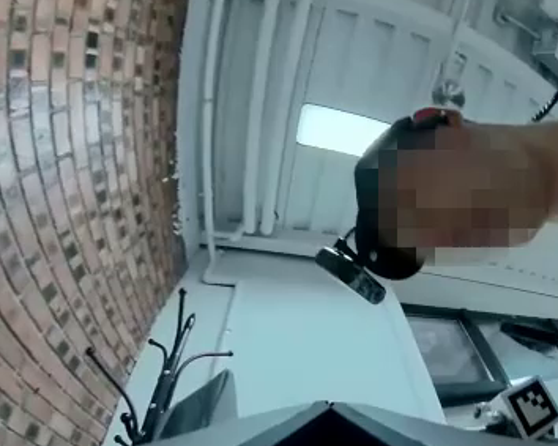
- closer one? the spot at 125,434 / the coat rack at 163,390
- the coat rack at 163,390
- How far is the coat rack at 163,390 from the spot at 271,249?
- 131 centimetres
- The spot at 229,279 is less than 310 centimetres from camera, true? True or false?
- true
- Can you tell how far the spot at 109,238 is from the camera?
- 79 centimetres
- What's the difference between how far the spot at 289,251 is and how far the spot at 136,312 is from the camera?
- 78 centimetres
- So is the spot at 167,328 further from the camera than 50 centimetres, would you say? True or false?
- true
